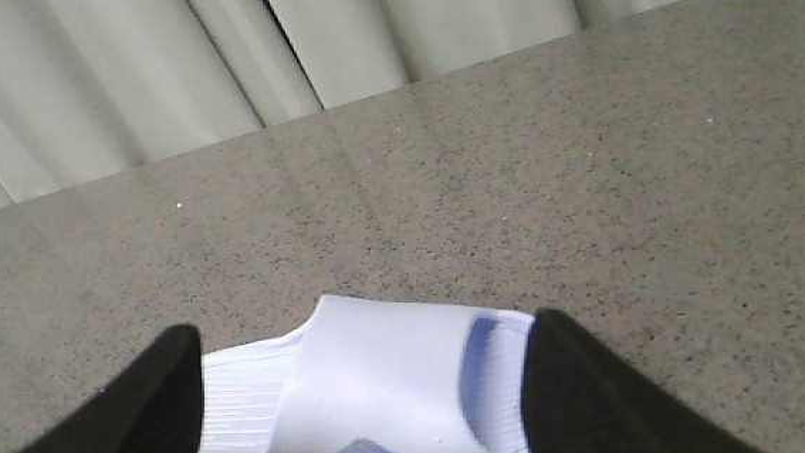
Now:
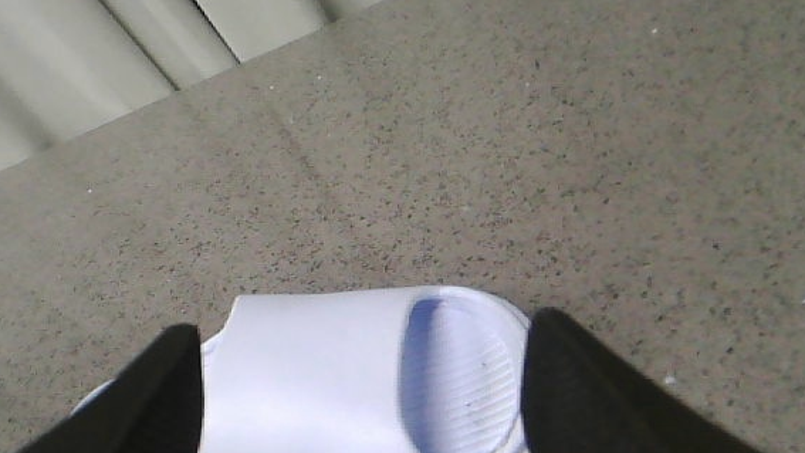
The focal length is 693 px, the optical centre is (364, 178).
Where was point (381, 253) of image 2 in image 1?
[444, 282]
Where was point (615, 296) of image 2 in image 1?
[651, 337]
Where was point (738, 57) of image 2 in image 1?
[782, 150]
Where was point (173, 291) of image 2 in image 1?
[252, 296]
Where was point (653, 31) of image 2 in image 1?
[709, 121]
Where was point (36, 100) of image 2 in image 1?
[138, 120]
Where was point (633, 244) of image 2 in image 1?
[672, 297]
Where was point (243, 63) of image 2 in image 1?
[328, 109]
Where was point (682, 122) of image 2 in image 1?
[726, 200]
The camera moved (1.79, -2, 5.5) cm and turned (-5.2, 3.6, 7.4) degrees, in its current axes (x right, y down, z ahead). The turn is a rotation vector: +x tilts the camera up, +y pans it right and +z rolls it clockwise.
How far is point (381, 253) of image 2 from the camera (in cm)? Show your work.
Same point in image 1: (444, 282)
Lens distortion: small
Corrected for the turn = (444, 282) rotated by (5.2, -3.6, -7.4) degrees = (408, 210)
Parallax in y = 210 - 253 = -43 px
Pixels from centre = 210 - 178 = 32 px
Depth = (focal length * move down - pixels from centre * move ahead) / parallax = (693 * (-2) - 32 * 5.5) / (-43) = (-1386 - 176) / (-43) = -1562 / (-43) = 36.3 cm
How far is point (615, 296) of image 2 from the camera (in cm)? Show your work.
Same point in image 1: (651, 337)
Lens distortion: small
Corrected for the turn = (651, 337) rotated by (5.2, -3.6, -7.4) degrees = (611, 235)
Parallax in y = 235 - 296 = -61 px
Pixels from centre = 235 - 178 = 57 px
Depth = (focal length * move down - pixels from centre * move ahead) / parallax = (693 * (-2) - 57 * 5.5) / (-61) = (-1386 - 313.5) / (-61) = -1699.5 / (-61) = 27.9 cm
